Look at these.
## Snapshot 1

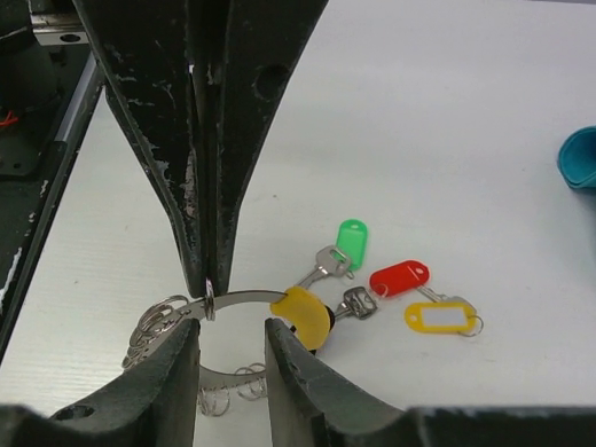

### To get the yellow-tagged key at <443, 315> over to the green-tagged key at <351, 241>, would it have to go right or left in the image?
left

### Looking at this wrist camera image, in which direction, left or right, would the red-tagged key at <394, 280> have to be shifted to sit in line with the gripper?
left

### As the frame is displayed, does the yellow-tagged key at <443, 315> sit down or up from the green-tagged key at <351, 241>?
down

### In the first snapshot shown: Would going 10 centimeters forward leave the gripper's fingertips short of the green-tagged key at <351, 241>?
yes

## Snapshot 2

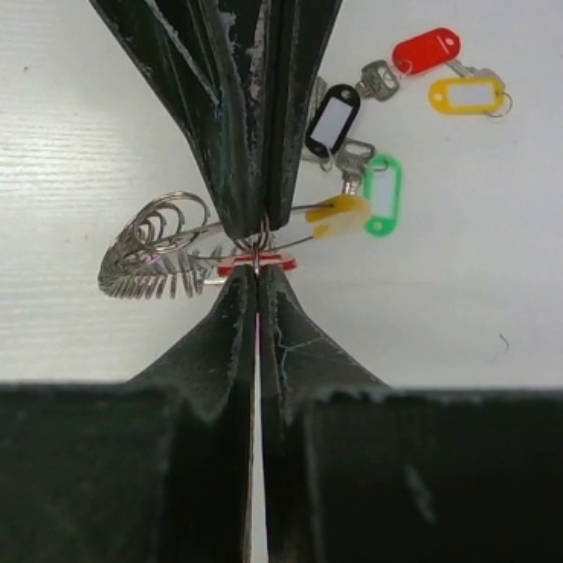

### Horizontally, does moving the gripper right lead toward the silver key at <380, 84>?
yes

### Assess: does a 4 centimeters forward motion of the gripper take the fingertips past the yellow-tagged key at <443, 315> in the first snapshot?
no

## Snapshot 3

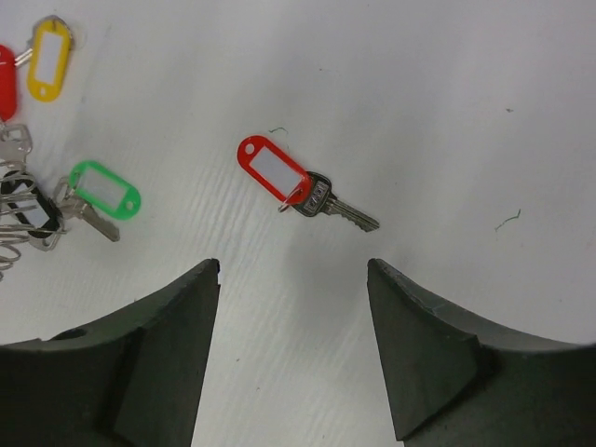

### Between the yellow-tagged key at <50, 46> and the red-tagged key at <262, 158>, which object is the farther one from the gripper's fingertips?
the yellow-tagged key

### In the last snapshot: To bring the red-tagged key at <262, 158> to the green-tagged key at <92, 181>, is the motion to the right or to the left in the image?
left

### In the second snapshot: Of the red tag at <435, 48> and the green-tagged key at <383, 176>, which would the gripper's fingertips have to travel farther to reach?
the red tag

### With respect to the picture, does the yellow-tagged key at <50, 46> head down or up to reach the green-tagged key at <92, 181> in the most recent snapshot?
down

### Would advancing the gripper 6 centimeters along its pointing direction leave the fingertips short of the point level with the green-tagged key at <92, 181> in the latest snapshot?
yes

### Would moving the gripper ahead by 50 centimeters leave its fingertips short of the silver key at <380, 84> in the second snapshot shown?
no

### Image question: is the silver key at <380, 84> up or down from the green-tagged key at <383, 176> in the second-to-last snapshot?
up

